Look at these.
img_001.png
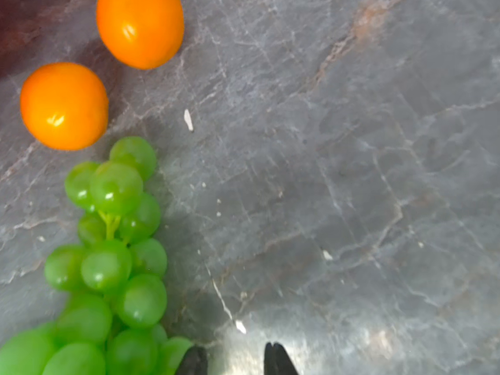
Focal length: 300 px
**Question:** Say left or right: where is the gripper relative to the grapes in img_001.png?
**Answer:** right

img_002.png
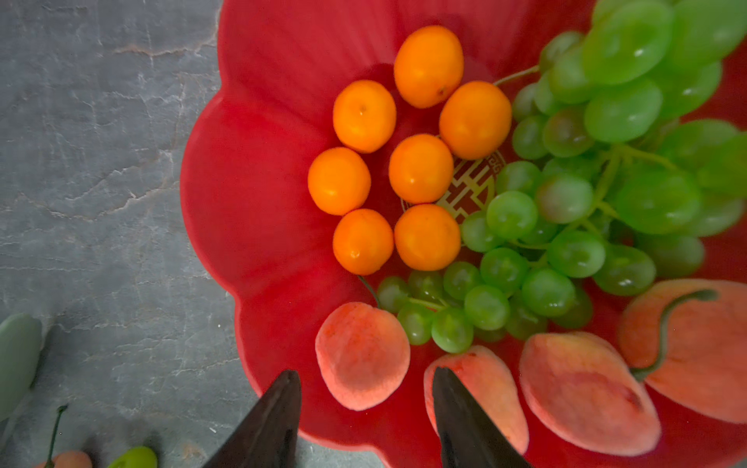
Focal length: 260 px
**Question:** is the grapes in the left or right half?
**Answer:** right

